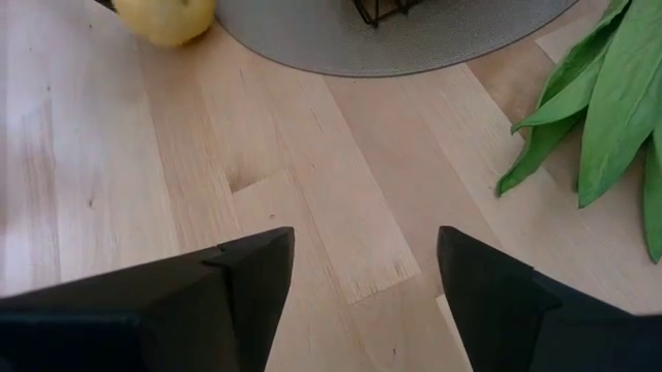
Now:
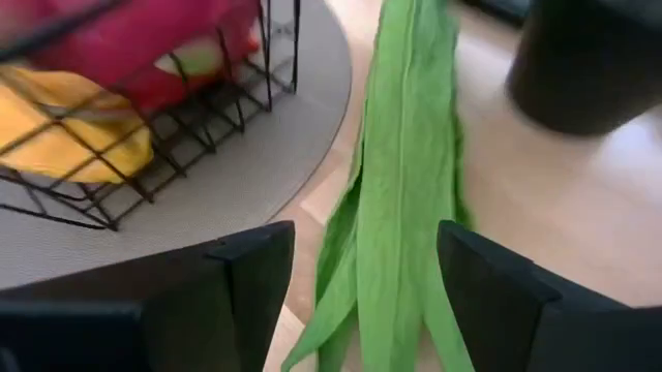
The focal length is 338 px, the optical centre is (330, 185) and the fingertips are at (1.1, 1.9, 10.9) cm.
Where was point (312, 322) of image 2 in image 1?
[537, 113]
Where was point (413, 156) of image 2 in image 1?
out of view
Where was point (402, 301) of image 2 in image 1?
[640, 108]
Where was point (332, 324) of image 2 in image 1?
[558, 115]
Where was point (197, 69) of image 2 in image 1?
out of view
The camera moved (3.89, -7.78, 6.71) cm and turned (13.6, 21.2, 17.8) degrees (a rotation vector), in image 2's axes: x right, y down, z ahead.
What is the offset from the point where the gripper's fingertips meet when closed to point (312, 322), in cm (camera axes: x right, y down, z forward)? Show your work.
In image 1: (537, 113)
Lens distortion: small
Without the rotation = (537, 113) rotated by (-13.6, -21.2, -17.8) degrees = (374, 165)
Shift in y = 165 − 322 = -157 px
Pixels from centre = 165 − 185 = -20 px
Depth = (focal length × move down − pixels from centre × move ahead) ÷ shift = (338 × (-7.78) − (-20) × 6.71) ÷ (-157) = (-2629.64 − (-134.2)) ÷ (-157) = -2495.44 ÷ (-157) = 15.9 cm
Right of the camera = (x − centre x) × depth ÷ focal length = (312 − 330) × 15.9 ÷ 338 = -0.8 cm
Down from the camera = (y − centre y) × depth ÷ focal length = (322 − 185) × 15.9 ÷ 338 = 6.4 cm
From the fingertips = (right, down, depth) − fingertips = (-0.8, 6.4, 15.9) − (1.1, 1.9, 10.9) = (-1.9, 4.5, 5.0) cm
Would the fingertips close on that exact spot? no
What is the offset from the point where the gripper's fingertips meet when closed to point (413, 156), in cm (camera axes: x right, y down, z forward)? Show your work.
In image 1: out of view, so can't triangulate
Depth ≈ 17.7 cm
Right of the camera = (x − centre x) × depth ÷ focal length = (413 − 330) × 17.7 ÷ 338 = 4.3 cm
Down from the camera = (y − centre y) × depth ÷ focal length = (156 − 185) × 17.7 ÷ 338 = -1.5 cm
From the fingertips = (right, down, depth) − fingertips = (4.3, -1.5, 17.7) − (1.1, 1.9, 10.9) = (3.2, -3.4, 6.8) cm
Would the fingertips close on that exact spot? no
